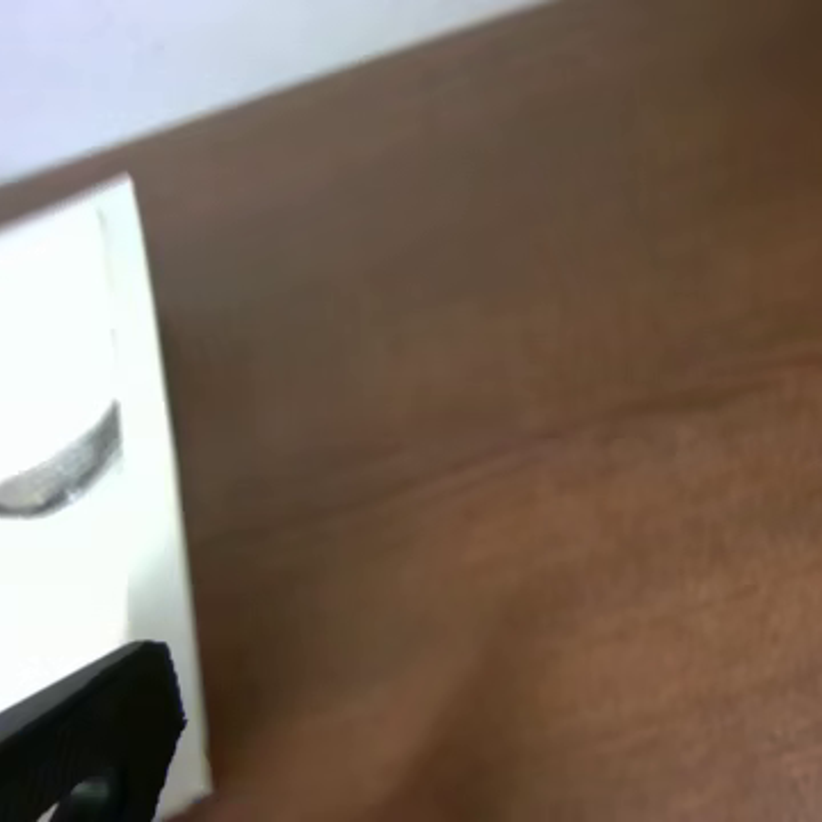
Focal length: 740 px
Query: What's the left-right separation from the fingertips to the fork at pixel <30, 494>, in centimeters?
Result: Should be 21.3 centimeters to the left.
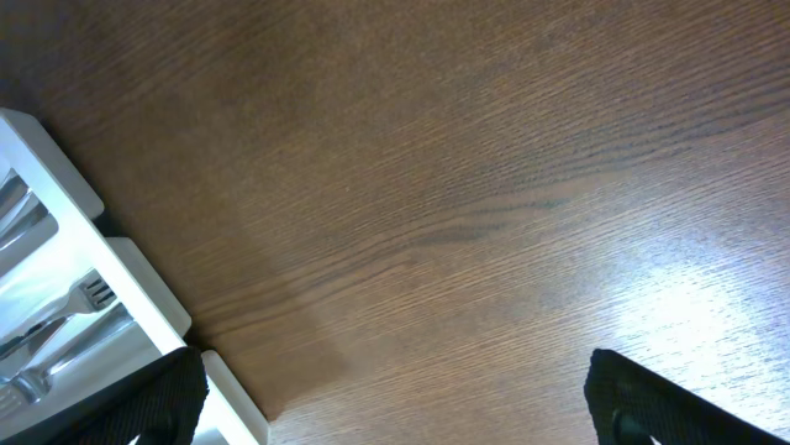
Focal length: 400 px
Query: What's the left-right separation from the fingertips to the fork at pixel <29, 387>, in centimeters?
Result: Should be 30.2 centimeters to the left.
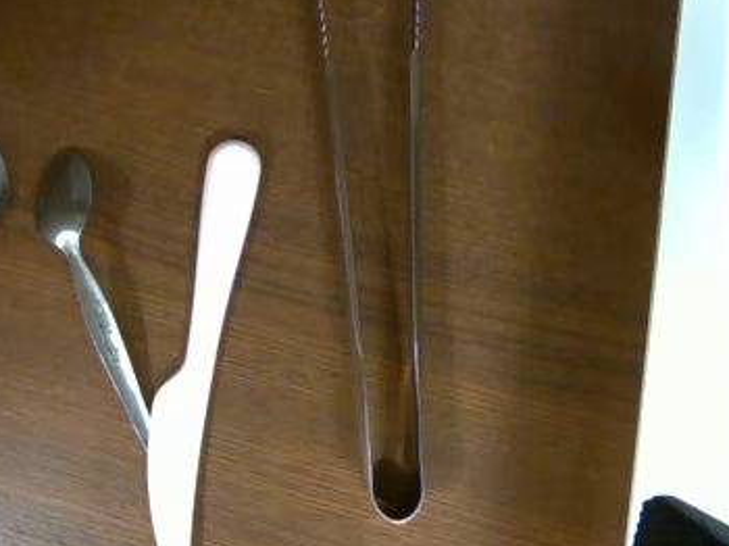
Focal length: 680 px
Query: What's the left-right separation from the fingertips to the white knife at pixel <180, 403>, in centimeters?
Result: Should be 5.6 centimeters to the left.
